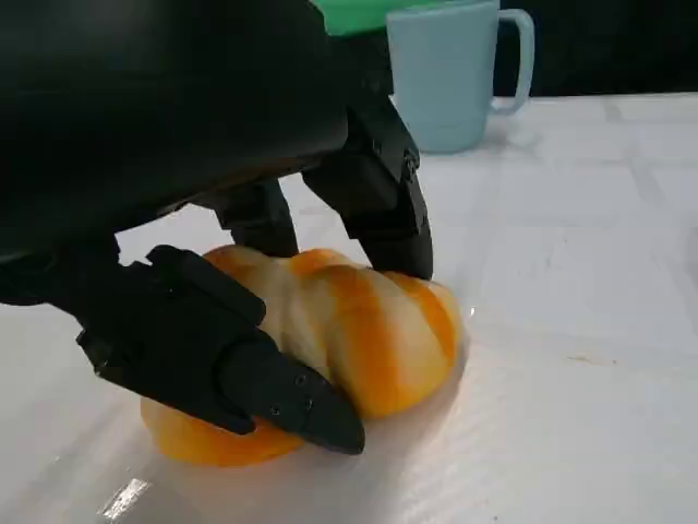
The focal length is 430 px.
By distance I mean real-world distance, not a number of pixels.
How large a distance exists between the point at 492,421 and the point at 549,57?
23.28 inches

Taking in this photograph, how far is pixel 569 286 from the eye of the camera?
0.182m

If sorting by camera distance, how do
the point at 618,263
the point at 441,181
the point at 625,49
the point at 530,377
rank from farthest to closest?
the point at 625,49
the point at 441,181
the point at 618,263
the point at 530,377

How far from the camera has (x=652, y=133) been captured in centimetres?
30.8

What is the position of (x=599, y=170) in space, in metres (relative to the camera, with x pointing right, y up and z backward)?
(0.154, 0.059, -0.268)

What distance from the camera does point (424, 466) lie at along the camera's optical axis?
127mm

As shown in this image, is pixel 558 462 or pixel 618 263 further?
pixel 618 263

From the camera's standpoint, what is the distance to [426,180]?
0.291 m

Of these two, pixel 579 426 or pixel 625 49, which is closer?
pixel 579 426

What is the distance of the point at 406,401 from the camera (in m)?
0.132

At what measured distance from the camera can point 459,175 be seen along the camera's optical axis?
29.2cm

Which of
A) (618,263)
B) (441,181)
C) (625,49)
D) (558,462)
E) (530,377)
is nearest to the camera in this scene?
(558,462)

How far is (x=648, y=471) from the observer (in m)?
0.115

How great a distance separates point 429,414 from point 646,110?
0.348 metres

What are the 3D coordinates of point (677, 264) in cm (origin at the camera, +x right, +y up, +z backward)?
(14.0, 0.0, -18.4)

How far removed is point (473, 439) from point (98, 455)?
0.412 feet

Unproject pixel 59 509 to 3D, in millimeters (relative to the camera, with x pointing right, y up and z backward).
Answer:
(-91, -76, -130)

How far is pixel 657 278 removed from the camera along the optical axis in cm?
17.7

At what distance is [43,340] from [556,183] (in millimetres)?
292

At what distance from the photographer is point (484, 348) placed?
0.161 meters

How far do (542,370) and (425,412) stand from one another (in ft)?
0.142

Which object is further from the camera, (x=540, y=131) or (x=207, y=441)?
(x=540, y=131)
